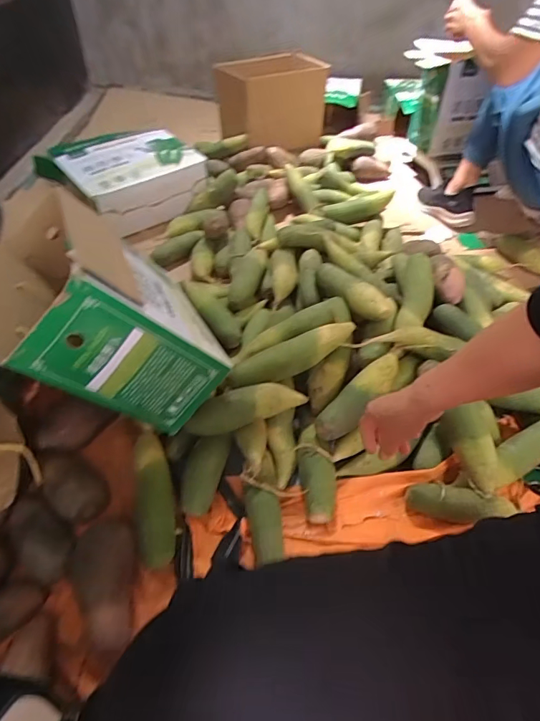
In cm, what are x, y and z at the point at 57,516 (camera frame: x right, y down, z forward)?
(-31.0, 22.8, 63.2)

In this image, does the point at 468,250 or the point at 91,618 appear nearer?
the point at 91,618

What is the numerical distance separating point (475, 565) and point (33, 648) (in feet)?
1.716

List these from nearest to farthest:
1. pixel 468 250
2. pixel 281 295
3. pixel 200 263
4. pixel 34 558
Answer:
pixel 34 558
pixel 281 295
pixel 200 263
pixel 468 250

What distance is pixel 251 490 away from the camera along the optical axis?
0.667 metres

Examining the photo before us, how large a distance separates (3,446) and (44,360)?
0.179 m

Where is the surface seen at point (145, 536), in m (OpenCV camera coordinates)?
(-0.176, 0.249, 0.614)

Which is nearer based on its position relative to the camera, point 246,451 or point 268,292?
point 246,451

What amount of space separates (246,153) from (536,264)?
976 millimetres

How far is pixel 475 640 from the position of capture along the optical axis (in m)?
0.224

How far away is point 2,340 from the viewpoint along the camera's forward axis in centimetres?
78.4

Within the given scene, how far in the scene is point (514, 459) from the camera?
0.700 meters

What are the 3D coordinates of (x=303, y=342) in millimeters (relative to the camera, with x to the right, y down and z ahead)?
(57, -31, 735)

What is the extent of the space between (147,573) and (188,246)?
859 mm

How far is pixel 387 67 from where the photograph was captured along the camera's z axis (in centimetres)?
204.7

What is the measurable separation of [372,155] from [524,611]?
1622 millimetres

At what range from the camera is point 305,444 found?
709 millimetres

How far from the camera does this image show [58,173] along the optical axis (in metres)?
1.294

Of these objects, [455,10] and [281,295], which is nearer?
[281,295]

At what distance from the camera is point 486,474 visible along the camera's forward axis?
668 millimetres

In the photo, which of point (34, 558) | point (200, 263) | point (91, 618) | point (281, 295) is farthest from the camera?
point (200, 263)

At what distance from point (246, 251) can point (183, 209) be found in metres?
0.347

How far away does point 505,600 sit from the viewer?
243mm
